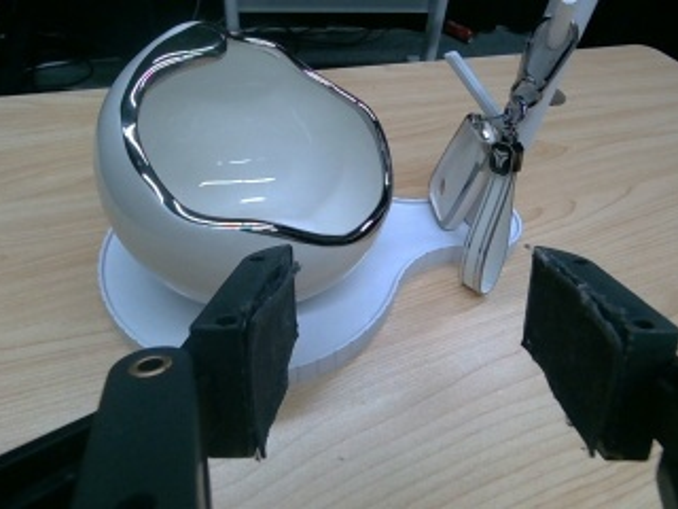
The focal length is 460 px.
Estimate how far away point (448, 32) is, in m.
2.17
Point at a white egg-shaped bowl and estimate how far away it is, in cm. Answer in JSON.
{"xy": [242, 158], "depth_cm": 25.9}
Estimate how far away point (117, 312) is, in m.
0.23
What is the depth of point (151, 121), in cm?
18.7
